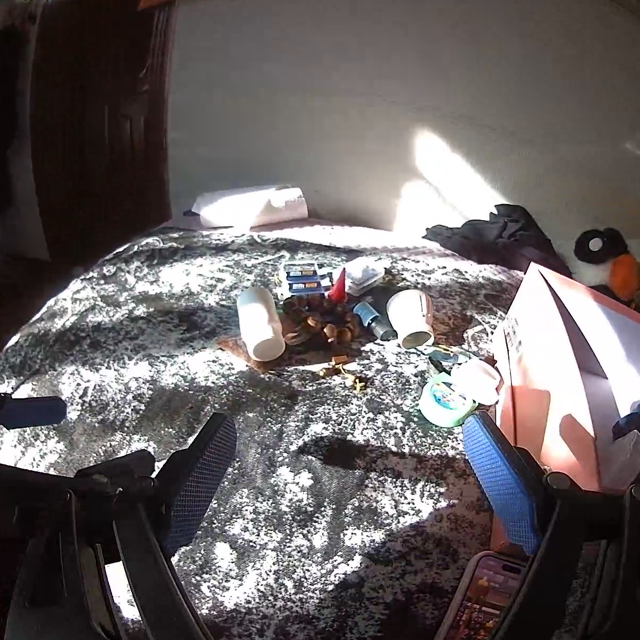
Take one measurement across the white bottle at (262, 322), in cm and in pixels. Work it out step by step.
Physical span: about 4.3 cm
Opposite edges: (239, 327), (279, 320)
Span in the image = sqrt((279 - 239)^2 + (327 - 320)^2) = 41 px
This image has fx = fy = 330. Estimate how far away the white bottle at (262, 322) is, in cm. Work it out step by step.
Distance from the camera = focal length * physical span / span in the image = 330 * 4.3 / 41 = 34.6 cm
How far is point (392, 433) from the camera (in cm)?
29.5
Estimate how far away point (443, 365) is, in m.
0.38
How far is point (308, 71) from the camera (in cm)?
58.5
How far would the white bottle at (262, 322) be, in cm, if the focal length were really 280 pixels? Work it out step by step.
Distance from the camera = focal length * physical span / span in the image = 280 * 4.3 / 41 = 29.4 cm
